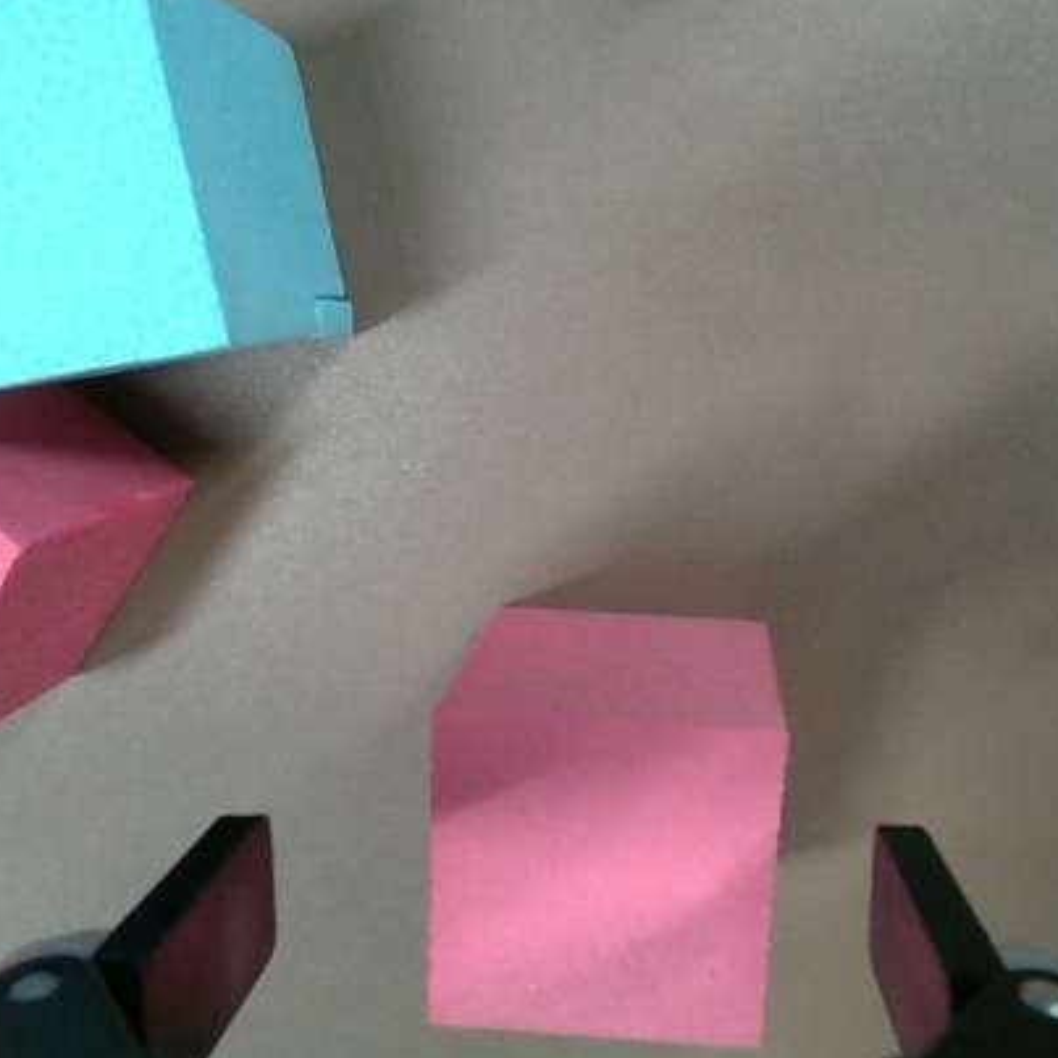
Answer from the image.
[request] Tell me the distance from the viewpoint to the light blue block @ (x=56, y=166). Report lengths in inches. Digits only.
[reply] 6.0
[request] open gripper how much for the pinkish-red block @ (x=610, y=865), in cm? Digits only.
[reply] 5.9
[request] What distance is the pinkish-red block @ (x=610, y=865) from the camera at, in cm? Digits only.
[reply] 17.3
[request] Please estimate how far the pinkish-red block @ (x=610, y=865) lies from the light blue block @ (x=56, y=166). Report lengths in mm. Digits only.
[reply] 142
